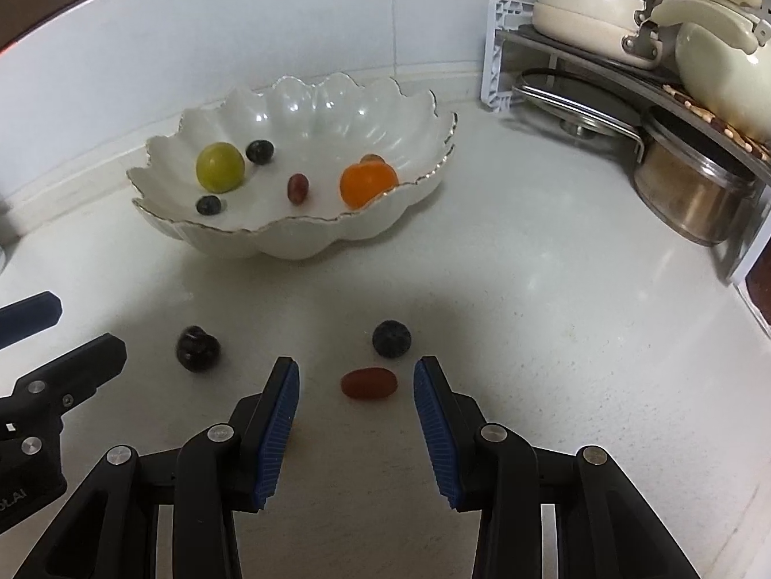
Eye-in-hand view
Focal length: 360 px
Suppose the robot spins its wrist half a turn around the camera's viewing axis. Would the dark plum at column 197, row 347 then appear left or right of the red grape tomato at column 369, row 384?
right

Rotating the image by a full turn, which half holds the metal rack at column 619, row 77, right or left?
right

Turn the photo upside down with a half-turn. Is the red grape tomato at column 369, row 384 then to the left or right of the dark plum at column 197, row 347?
left

